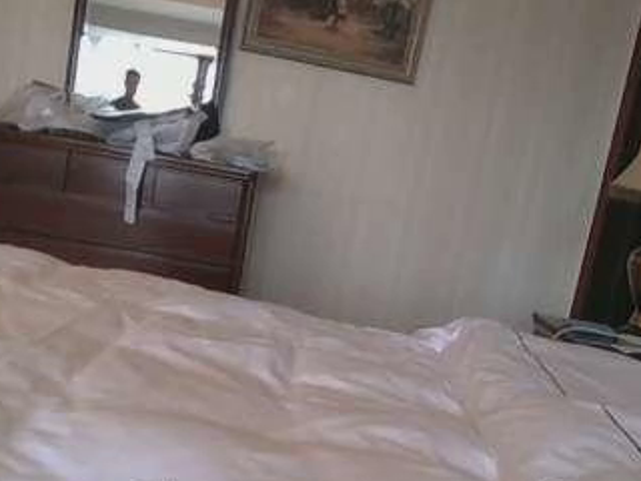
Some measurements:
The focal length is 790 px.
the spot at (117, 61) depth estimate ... 363.3 centimeters.
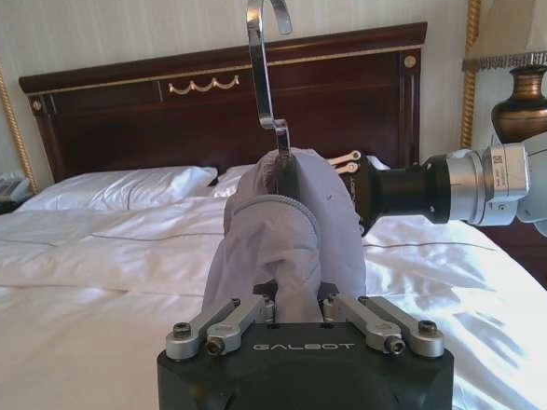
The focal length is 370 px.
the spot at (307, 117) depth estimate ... 167.8 centimeters.
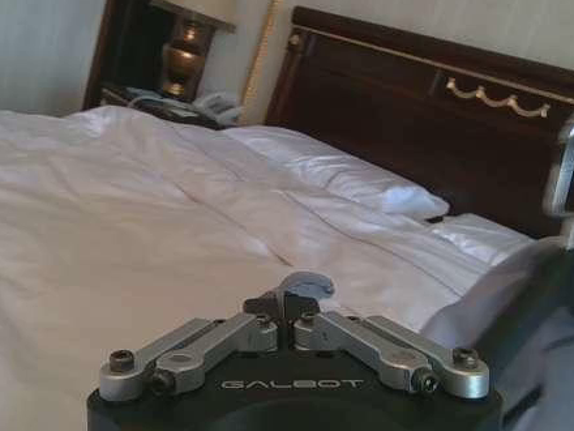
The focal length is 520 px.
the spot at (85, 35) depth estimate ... 342.2 centimeters.
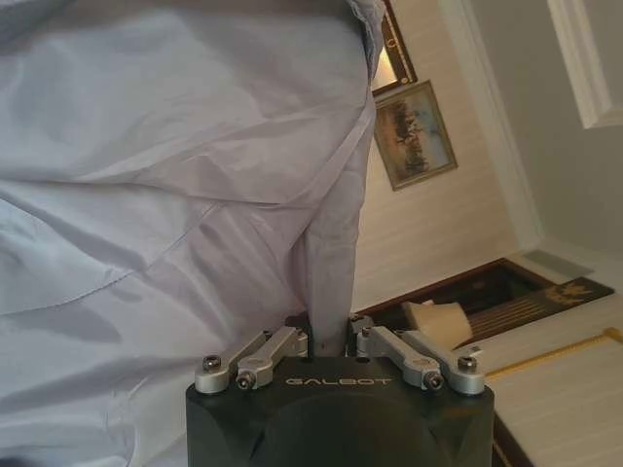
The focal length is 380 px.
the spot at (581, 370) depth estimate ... 188.9 centimeters.
